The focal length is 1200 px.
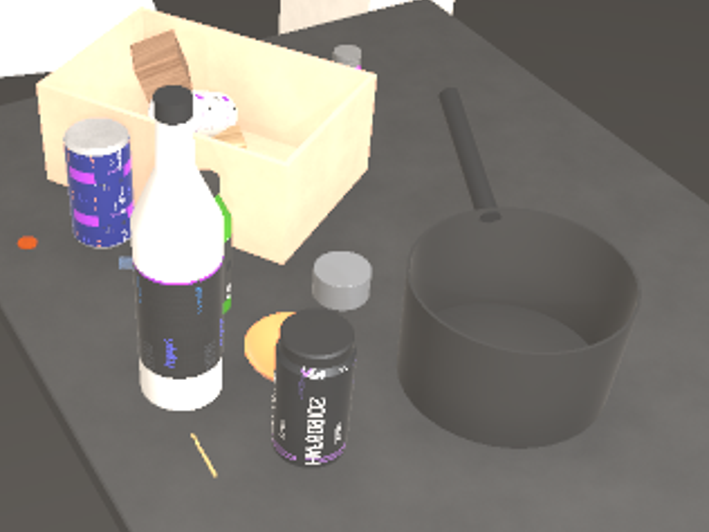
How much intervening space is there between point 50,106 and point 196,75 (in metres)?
0.207

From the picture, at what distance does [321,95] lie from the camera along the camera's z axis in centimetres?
134.7

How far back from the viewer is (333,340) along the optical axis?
37.65 inches

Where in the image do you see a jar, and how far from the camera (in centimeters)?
(312,387), 95.6 centimeters

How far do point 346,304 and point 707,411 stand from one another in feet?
1.130

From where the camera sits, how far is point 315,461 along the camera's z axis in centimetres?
101.2

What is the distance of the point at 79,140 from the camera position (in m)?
1.174

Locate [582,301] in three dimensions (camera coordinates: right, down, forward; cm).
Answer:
(21.3, 3.5, 116.2)

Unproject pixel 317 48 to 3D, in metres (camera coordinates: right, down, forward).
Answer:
(-0.049, -0.281, 1.591)

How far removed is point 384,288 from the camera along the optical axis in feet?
4.005

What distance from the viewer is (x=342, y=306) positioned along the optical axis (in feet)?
3.890

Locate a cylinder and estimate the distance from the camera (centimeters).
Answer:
(342, 279), 117.9 centimeters

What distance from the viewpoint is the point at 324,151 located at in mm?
1240

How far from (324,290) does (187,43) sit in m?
0.384

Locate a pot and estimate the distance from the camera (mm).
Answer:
(517,306), 1207 mm

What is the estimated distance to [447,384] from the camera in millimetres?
1041

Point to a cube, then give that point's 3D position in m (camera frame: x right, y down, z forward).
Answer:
[160,63], at (-0.205, -0.214, 1.279)
